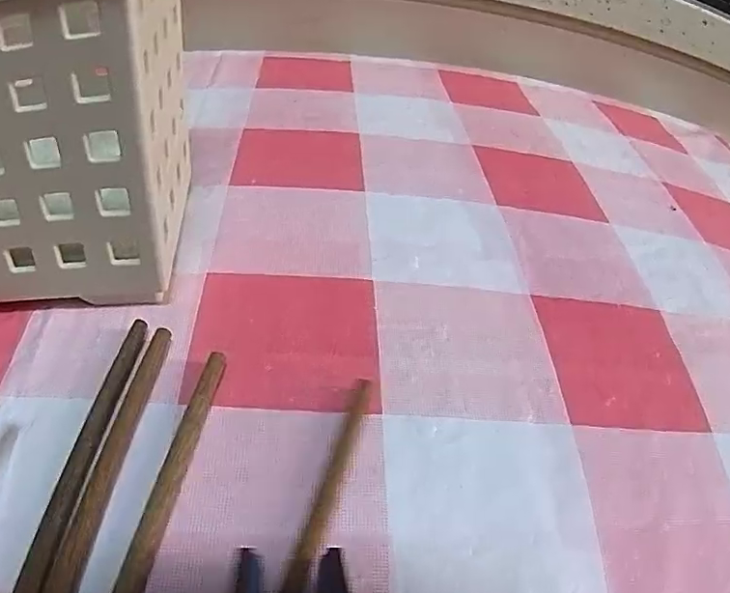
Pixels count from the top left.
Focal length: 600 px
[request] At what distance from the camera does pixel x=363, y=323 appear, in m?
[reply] 0.188 m
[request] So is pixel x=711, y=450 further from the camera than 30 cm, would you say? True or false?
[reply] False
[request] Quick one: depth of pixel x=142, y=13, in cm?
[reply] 12.6 cm
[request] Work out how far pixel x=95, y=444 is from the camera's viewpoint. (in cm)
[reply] 14.0 cm
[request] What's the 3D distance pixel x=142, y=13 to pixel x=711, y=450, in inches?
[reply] 8.0 in
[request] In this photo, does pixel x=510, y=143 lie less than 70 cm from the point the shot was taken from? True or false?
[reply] True
